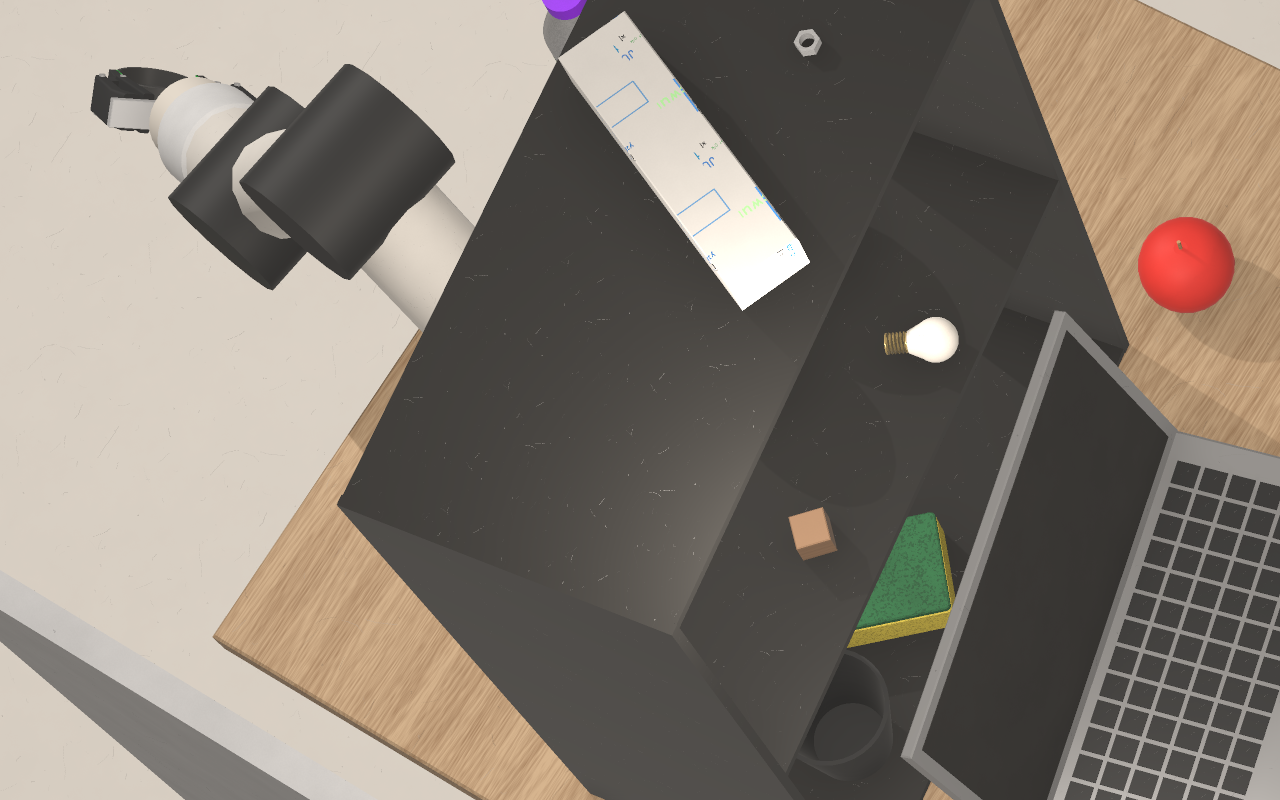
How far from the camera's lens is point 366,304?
13.972 feet

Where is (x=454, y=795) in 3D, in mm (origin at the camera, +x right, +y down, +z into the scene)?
(-163, 347, 4064)

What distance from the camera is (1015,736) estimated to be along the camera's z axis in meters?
2.93

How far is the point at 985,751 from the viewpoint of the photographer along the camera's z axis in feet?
9.53

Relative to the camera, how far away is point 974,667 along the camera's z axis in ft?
9.44

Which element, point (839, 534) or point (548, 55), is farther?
point (548, 55)

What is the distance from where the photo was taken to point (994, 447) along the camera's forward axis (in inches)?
121.63

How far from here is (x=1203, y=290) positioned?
305.4 centimetres

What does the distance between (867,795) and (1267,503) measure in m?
0.32

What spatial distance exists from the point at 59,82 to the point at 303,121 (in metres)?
1.62

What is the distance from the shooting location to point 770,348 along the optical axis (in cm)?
253.1

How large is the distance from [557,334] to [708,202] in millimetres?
114

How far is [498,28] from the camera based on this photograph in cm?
433.0

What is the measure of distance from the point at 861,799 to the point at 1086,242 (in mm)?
397

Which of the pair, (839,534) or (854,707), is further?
(854,707)

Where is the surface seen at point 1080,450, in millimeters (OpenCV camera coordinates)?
(281, 32, 2952)

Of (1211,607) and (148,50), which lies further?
(148,50)
